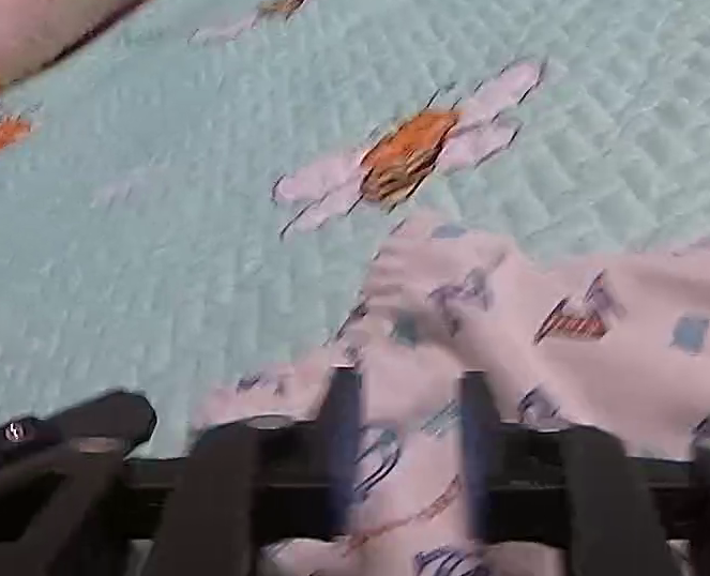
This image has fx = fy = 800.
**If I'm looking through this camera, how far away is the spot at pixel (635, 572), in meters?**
0.066 m

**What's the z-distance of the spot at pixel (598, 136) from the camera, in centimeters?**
32.0 cm

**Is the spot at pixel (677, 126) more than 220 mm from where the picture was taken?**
Yep

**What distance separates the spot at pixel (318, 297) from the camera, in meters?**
0.326 m

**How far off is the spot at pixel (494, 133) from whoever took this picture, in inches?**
14.3 in

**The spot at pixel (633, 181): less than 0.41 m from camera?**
Yep

